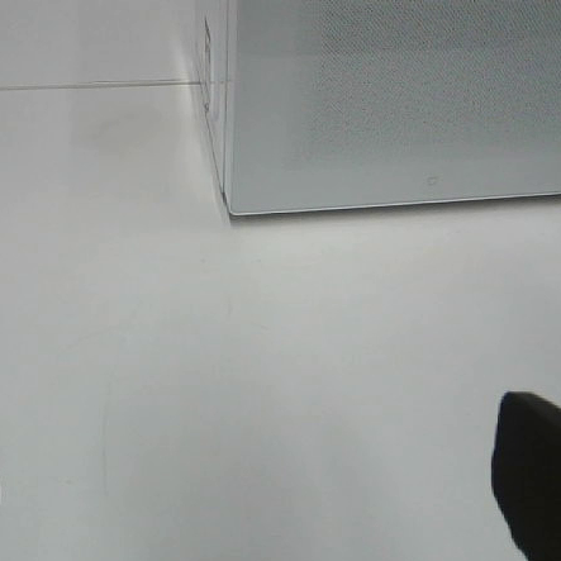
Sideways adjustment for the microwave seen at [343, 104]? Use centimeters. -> right: 6.7cm
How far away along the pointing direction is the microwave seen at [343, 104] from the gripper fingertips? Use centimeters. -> 28.3cm
